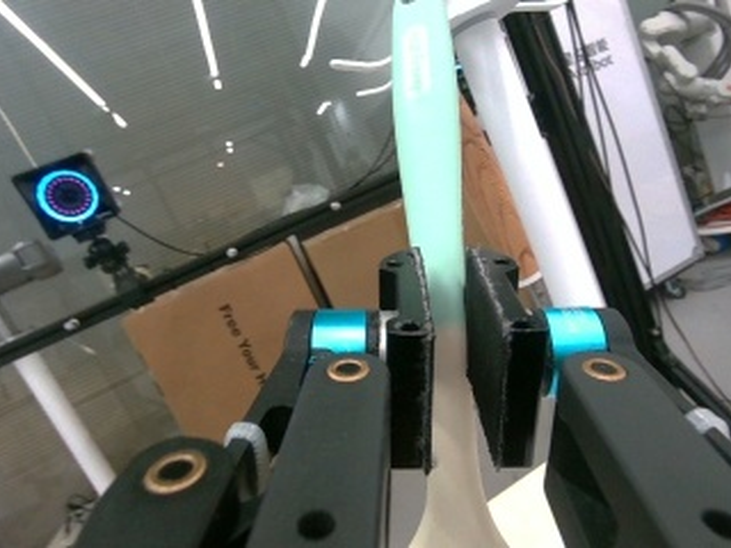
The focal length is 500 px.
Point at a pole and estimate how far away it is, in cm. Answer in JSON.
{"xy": [531, 172], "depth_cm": 19.7}
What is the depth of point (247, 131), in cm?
250.0
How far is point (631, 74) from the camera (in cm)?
210.7
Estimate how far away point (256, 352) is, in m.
1.794
